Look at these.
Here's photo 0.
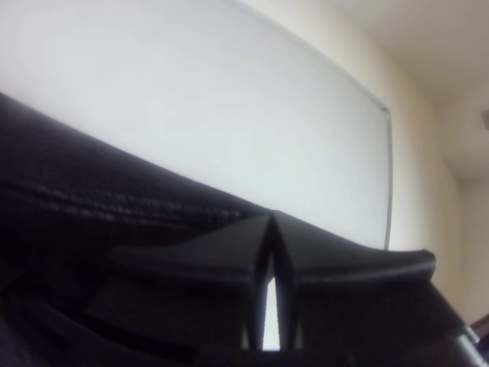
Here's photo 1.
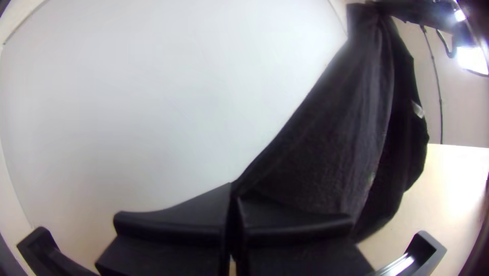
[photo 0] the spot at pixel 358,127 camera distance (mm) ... 607
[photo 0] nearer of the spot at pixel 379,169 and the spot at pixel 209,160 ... spot at pixel 209,160
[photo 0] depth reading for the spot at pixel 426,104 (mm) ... 926
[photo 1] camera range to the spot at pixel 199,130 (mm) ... 480
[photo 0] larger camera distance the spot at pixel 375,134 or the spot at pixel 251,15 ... spot at pixel 375,134
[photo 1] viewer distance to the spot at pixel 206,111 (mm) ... 483
